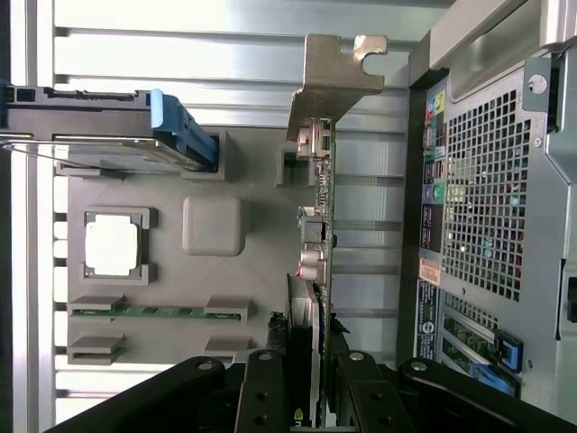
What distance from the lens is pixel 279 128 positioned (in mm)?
312

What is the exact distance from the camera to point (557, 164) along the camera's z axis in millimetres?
157

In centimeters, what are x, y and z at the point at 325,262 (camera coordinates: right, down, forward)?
(1.5, 1.6, 14.2)

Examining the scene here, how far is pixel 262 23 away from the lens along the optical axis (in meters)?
0.307

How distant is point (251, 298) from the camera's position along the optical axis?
1.028 ft

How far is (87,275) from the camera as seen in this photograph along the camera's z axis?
294 millimetres

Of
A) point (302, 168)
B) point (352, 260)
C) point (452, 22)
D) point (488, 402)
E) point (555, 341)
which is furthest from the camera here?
point (352, 260)

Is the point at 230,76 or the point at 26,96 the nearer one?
the point at 26,96

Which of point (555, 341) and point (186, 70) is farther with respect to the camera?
point (186, 70)

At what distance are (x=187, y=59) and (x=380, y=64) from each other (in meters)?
0.169

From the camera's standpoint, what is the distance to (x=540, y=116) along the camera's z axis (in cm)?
16.6

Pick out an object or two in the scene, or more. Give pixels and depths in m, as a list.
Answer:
- silver end bracket [335, 68]: 0.104 m
- memory stick [152, 312]: 0.293 m

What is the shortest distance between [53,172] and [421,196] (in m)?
0.318

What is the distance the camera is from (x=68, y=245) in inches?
11.97

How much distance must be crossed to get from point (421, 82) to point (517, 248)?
0.162 m

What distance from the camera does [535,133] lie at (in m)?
0.169

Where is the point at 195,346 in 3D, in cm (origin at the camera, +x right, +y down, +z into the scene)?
(-8.1, 11.1, 31.1)

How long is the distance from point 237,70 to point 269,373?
27.7 cm
